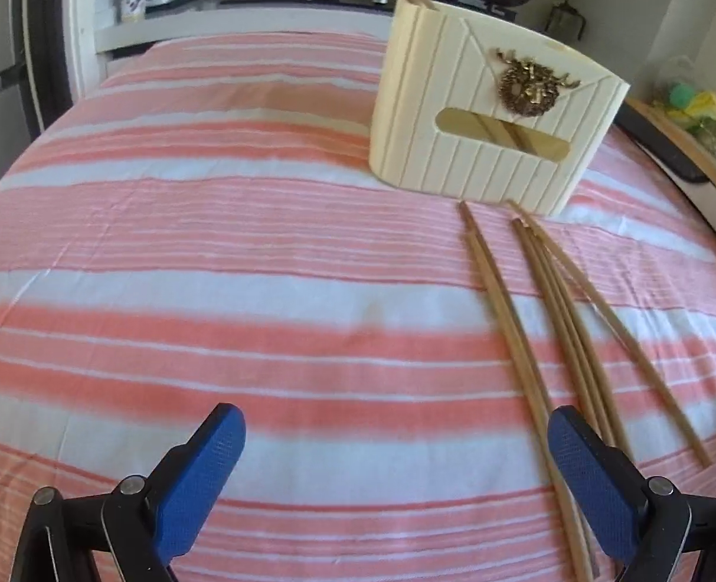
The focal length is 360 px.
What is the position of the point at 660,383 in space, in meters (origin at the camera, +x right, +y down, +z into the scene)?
(0.182, 0.055, 0.160)

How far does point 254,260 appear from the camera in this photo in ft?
0.600

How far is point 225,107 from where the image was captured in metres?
0.292

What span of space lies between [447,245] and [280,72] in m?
0.315

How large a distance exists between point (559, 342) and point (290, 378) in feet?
0.463

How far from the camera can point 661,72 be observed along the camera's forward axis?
55.6 cm

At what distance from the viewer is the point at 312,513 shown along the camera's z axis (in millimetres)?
112

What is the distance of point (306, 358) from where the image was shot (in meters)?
0.152

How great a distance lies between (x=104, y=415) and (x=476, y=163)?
0.821ft

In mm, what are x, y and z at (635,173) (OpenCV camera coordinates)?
(370, -166, 370)

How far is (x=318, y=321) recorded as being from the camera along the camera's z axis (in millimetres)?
165

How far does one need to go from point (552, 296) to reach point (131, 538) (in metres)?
0.219

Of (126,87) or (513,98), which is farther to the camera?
(126,87)

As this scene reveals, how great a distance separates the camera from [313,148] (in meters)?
0.258

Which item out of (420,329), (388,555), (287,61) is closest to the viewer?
(388,555)

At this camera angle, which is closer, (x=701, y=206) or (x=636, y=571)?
(x=636, y=571)

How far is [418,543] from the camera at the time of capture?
0.352 feet

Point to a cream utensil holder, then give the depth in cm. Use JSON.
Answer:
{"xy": [491, 108], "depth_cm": 18.9}
